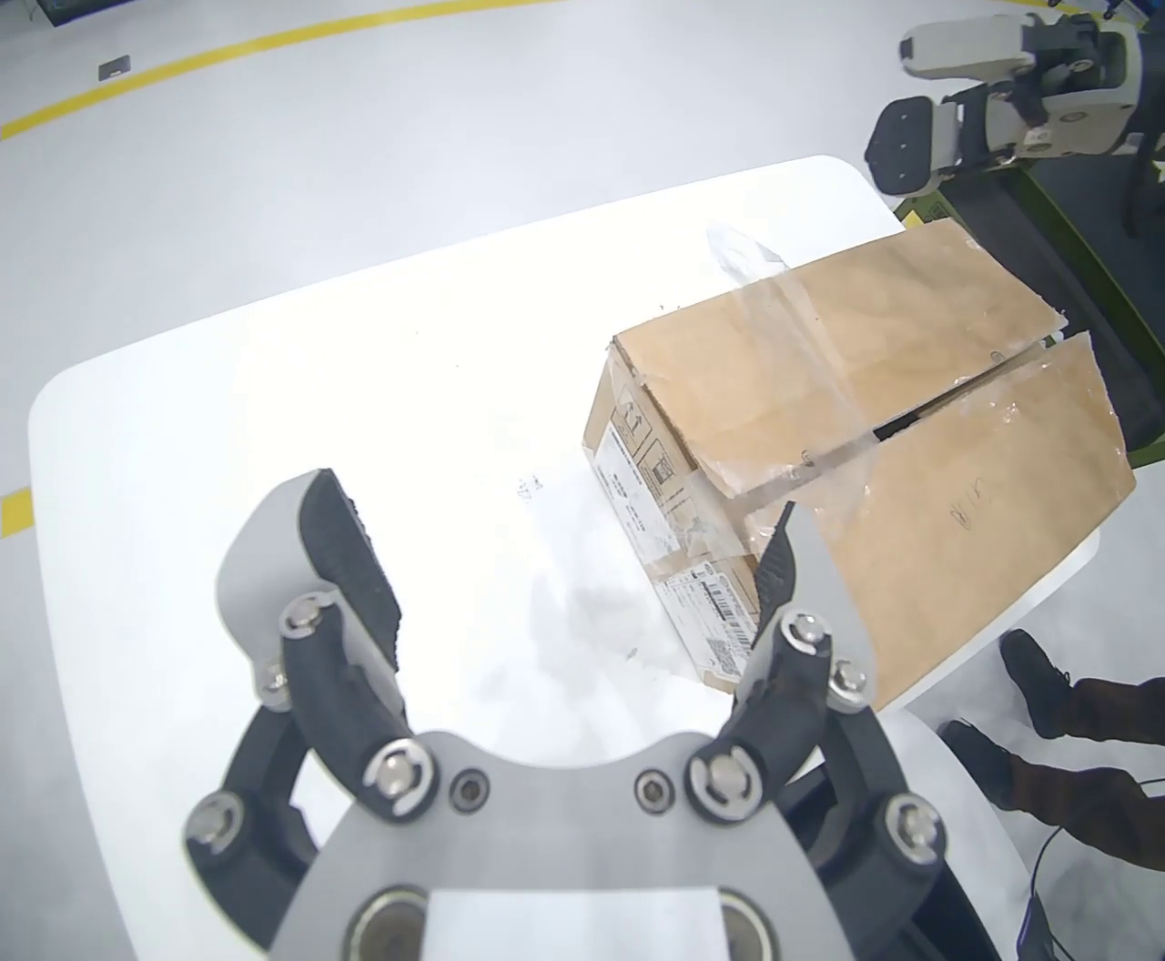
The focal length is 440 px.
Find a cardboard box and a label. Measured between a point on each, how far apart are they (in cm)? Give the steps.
Cardboard box: at (734, 405), depth ~ 24.3 cm
Label: at (653, 539), depth ~ 32.3 cm
Offset in the image plane ~ 9.0 cm
Depth offset = 32.3 - 24.3 = 8.0 cm
Straight-line distance = sqrt(offset in the image plane**2 + depth offset**2) = sqrt(9.0**2 + 8.0**2) = 12.0 cm
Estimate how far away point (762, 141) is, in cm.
147.5
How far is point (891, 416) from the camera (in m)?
0.248
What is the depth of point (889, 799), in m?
0.067
